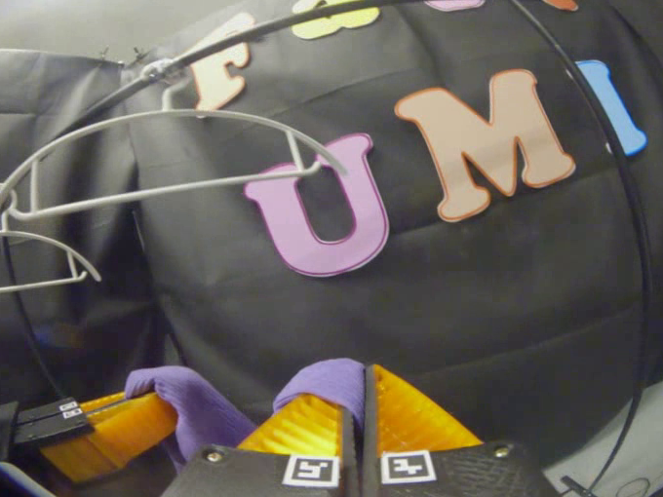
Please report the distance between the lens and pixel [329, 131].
594 mm from the camera.
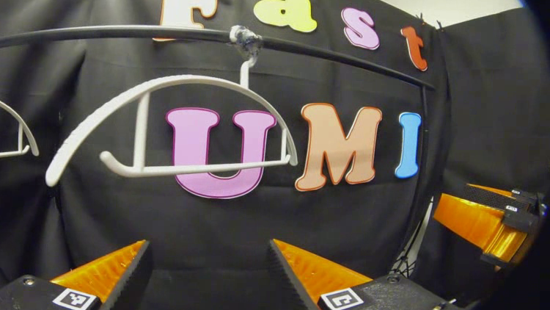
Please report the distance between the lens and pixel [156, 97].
543 mm from the camera.
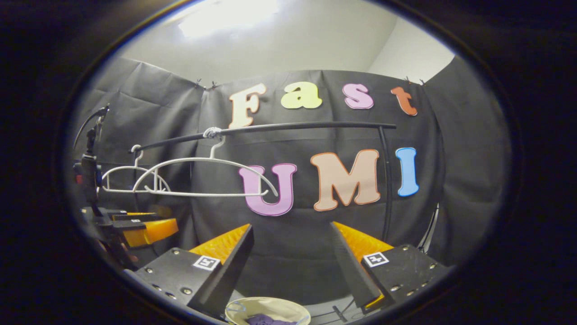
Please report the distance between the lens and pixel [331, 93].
724 mm from the camera.
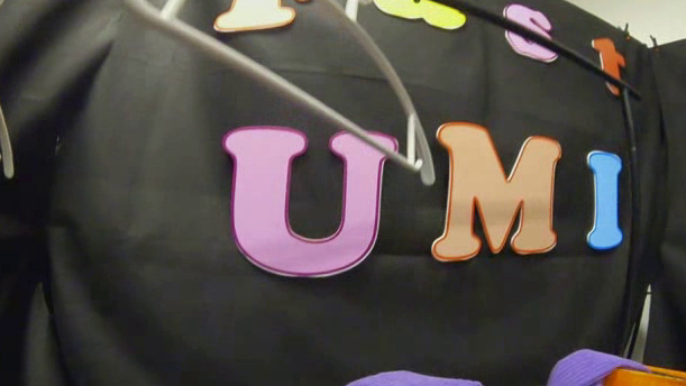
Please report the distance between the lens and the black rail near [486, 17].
295 mm from the camera.
